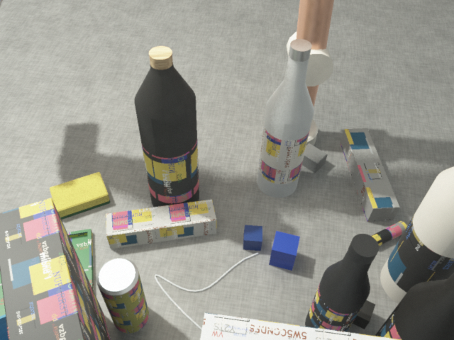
**Question:** Any idea how far the box at (160, 224) is from the sponge at (79, 195)?
**Answer:** 16.3 centimeters

**Question:** Find the distance between the sponge at (79, 195) and the camera.
**Answer:** 78.3 centimeters

**Question:** Give the depth of the box at (160, 224) relative to the camera.
**Answer:** 73.1 centimeters

**Question:** Along the viewing direction, how far away is the spot at pixel (140, 284)?
**Answer:** 59.3 centimeters

**Question:** How far is the bottle at (286, 127) from me, looking through this camera?
**Answer:** 68.9 centimeters

**Question:** How far off is the bottle at (286, 127) from the spot at pixel (429, 310)?
**Answer:** 33.0 centimeters

**Question:** How far apart, point to point, are the spot at pixel (411, 248) and the spot at pixel (416, 213)?
**Answer:** 5.1 centimeters

